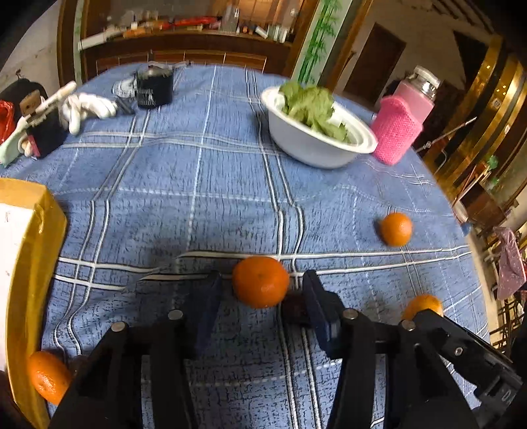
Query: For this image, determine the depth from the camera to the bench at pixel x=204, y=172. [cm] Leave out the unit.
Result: 17.4
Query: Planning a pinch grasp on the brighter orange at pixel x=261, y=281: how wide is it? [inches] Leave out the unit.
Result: 1.3
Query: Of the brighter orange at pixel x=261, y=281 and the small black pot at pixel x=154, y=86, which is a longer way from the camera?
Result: small black pot
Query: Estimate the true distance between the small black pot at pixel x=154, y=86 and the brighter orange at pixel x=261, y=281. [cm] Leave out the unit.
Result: 27.8
